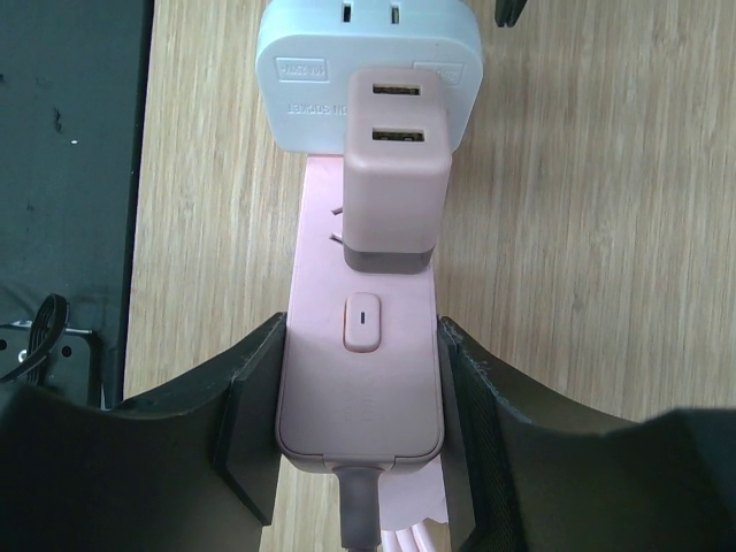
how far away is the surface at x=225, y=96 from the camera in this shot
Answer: 9.8 in
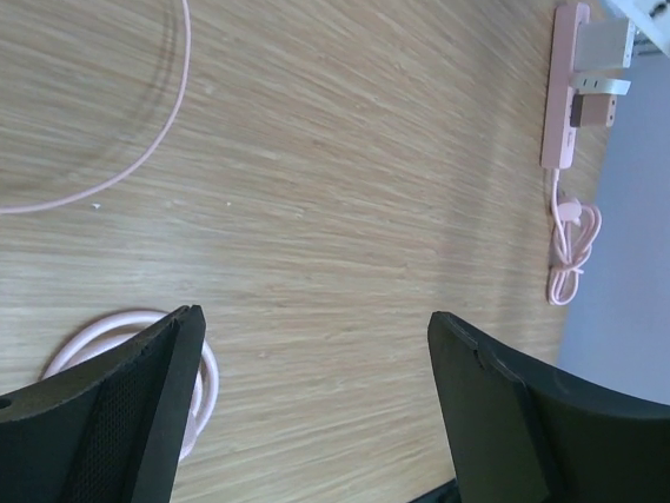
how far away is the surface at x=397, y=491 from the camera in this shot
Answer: 20.7 in
